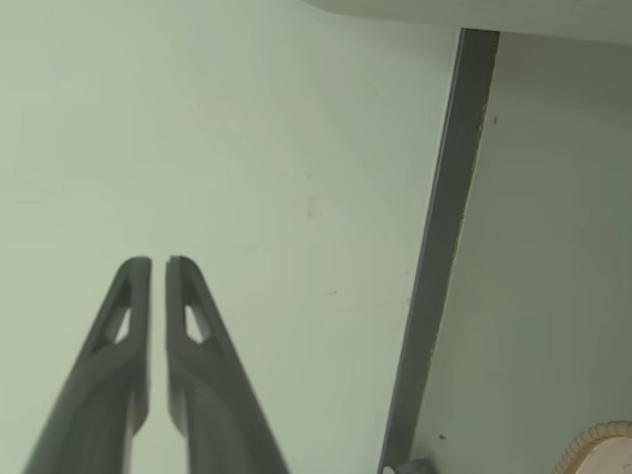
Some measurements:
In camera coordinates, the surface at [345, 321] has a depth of 79 cm.
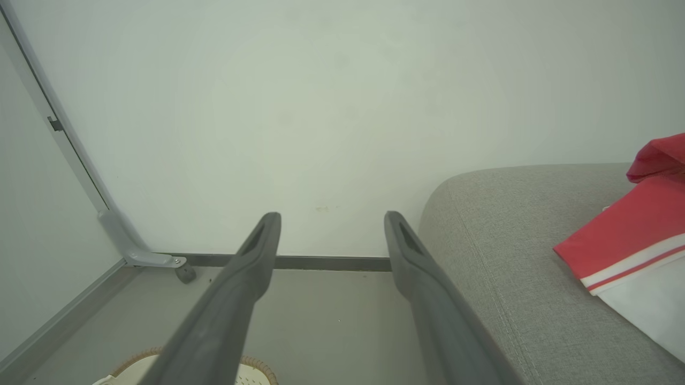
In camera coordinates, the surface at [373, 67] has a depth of 48 cm.
